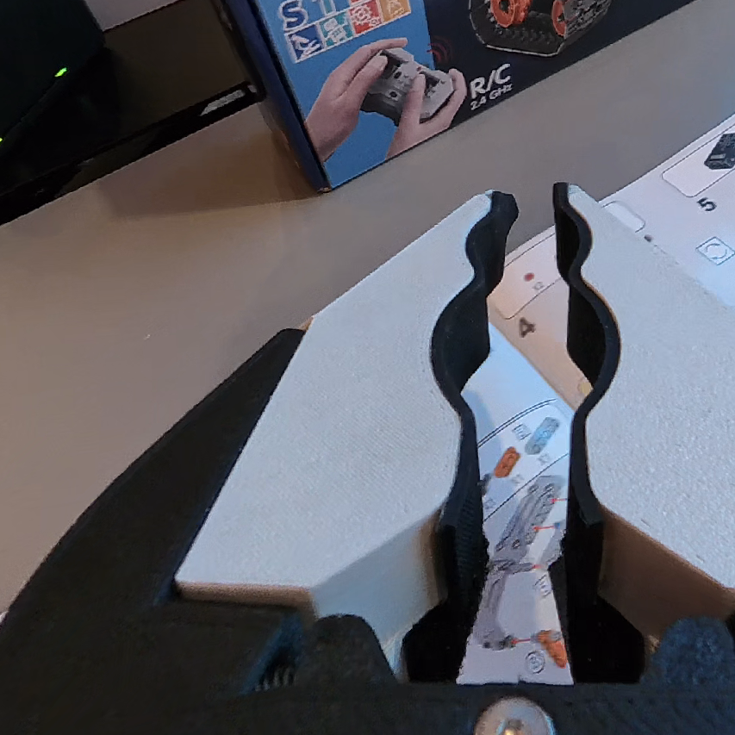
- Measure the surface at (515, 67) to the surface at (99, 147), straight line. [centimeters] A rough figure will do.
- 20 centimeters.
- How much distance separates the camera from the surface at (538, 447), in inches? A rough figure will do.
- 8 inches.
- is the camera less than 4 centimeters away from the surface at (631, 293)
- No.
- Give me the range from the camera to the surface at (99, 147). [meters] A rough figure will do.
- 0.36 meters.
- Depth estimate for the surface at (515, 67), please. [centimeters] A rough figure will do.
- 30 centimeters.
